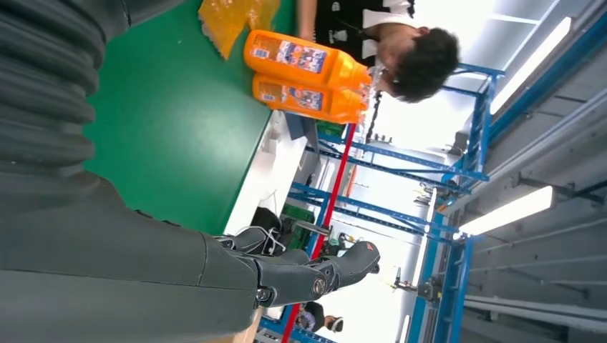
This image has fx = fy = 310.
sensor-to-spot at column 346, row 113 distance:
706 mm
